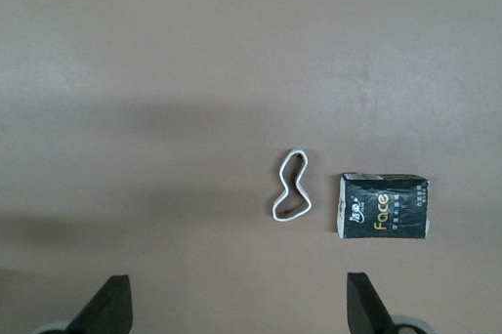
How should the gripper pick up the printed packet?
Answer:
Gently, by its opposite sides
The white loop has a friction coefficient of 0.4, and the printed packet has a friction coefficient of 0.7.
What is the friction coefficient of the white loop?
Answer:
0.4
Please say if the black printed packet at (384, 205) is on the left or right of the tool.
Answer:
right
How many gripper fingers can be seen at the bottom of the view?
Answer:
Two
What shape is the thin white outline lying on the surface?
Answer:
It is a closed loop that pinches in at the middle, a bit like a footprint or a peanut.
How far is the black printed packet at (384, 205) in front of your fingers, counting only the gripper's forward direction? In centimetres, please. Roughly is fine. Number only.
Answer:
15
